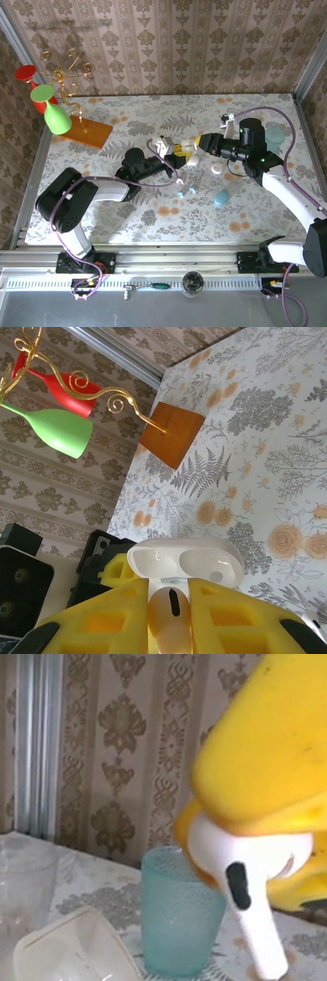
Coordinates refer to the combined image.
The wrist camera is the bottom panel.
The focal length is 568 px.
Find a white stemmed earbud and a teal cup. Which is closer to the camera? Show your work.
White stemmed earbud: at (249, 890), depth ≈ 9.1 cm
Teal cup: at (184, 910), depth ≈ 44.9 cm
Comparison: 9.1 < 44.9
Answer: white stemmed earbud
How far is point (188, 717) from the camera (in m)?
0.666
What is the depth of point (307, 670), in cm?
8.5
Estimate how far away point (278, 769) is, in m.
0.087
